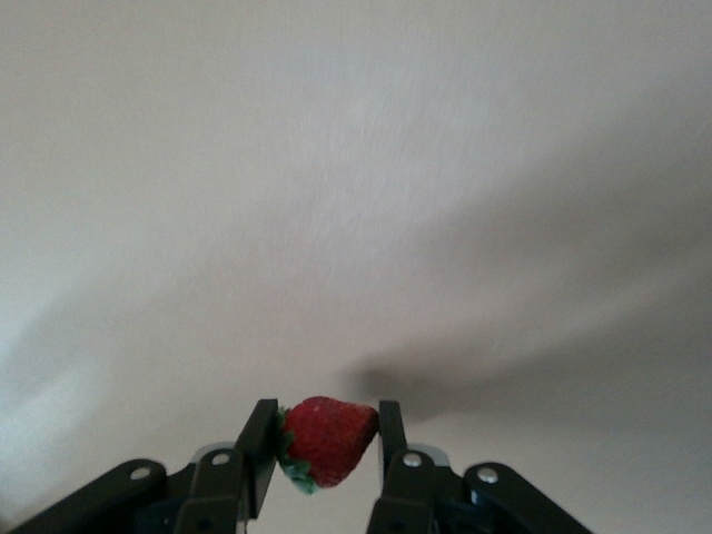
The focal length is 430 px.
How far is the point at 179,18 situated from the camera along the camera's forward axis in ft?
0.626

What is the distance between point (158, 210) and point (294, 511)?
17.1cm

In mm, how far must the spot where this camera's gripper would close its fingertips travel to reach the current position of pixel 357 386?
35

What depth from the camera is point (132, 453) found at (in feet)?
0.854

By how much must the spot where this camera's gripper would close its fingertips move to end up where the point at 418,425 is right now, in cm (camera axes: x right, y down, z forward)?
(3.7, 0.9, 2.6)

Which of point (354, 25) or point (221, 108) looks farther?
point (221, 108)

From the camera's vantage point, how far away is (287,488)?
224 mm

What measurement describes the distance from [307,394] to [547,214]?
0.437 ft

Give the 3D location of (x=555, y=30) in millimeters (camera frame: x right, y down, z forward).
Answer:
(66, -80, 143)

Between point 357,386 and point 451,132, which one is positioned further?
point 357,386

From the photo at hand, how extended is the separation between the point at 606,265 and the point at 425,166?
0.245 ft

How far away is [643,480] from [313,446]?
12.7cm

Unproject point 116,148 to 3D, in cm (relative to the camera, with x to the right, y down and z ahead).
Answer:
(-12.3, -6.1, 21.7)

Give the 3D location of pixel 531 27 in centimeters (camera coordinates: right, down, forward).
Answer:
(5.9, -8.2, 14.6)

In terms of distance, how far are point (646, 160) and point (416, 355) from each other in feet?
0.361

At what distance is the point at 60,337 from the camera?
0.858 feet

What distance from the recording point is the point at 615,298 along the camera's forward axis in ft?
0.501

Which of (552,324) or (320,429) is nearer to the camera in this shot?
(320,429)

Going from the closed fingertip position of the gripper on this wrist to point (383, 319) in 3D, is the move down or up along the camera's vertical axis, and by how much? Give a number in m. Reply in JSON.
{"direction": "up", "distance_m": 0.038}

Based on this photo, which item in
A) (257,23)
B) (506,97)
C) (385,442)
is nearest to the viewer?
(385,442)

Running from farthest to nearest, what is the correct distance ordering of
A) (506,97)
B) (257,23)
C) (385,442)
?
(257,23) > (506,97) > (385,442)

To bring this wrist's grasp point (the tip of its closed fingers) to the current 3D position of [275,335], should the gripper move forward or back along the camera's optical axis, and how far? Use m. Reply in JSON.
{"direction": "forward", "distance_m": 0.043}

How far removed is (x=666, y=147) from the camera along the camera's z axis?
139 mm

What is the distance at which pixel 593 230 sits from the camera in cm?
15.1

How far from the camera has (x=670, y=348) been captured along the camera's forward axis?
0.491 ft

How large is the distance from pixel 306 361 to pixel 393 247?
70 mm

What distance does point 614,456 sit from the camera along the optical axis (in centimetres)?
16.3
